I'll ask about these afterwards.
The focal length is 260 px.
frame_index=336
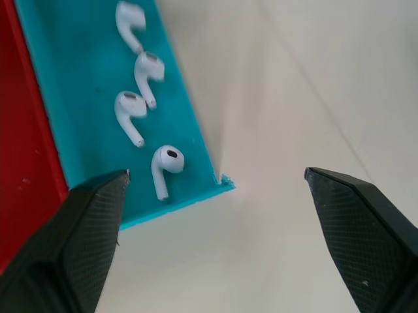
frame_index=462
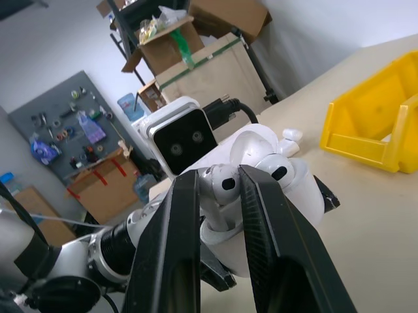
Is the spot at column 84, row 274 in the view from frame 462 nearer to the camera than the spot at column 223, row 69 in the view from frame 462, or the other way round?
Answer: the spot at column 84, row 274 in the view from frame 462
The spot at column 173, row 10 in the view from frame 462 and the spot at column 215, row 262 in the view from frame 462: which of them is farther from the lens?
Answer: the spot at column 173, row 10 in the view from frame 462
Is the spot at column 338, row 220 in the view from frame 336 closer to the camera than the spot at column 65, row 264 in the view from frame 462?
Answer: yes
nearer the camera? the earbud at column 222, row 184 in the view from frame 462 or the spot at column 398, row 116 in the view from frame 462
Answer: the earbud at column 222, row 184 in the view from frame 462
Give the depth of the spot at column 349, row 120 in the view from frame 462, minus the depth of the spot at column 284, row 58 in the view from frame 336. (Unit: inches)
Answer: 5.4 inches
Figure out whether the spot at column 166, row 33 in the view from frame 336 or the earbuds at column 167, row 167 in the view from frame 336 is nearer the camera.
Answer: the earbuds at column 167, row 167 in the view from frame 336
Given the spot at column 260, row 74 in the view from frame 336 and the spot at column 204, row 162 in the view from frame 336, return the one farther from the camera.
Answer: the spot at column 260, row 74 in the view from frame 336
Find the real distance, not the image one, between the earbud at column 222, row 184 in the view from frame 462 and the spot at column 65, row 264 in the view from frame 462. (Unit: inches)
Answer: 10.2 inches
